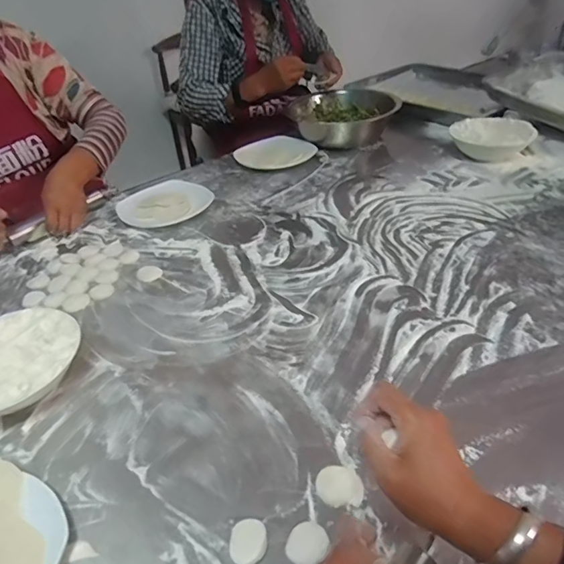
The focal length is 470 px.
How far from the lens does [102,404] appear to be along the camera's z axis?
56.3 cm

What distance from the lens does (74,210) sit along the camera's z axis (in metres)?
0.916

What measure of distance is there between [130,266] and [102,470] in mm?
395

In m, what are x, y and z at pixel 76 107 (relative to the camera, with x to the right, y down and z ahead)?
(-0.472, -0.400, 1.069)

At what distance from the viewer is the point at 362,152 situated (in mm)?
1165

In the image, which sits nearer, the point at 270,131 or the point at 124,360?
the point at 124,360

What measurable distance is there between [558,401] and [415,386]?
0.499 ft

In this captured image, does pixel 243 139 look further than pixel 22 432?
Yes

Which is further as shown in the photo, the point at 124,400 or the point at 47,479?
the point at 124,400

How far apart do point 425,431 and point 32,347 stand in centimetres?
46.9

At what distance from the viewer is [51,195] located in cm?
87.7

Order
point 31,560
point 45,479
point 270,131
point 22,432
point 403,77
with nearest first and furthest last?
point 31,560, point 45,479, point 22,432, point 270,131, point 403,77

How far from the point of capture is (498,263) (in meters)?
0.726

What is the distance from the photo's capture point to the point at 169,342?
0.640 m

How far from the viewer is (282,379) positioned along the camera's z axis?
0.571 metres

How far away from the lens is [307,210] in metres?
0.921

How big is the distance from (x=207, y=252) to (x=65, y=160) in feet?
1.148

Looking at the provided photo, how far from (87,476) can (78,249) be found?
487 mm

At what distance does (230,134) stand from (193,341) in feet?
3.166

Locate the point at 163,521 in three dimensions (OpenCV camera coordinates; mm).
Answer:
(-111, 226, 440)

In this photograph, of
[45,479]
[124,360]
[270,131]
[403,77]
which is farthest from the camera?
[403,77]

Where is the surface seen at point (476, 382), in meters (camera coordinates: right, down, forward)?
(0.229, 0.118, 0.548)

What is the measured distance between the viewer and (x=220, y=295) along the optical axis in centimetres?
72.2
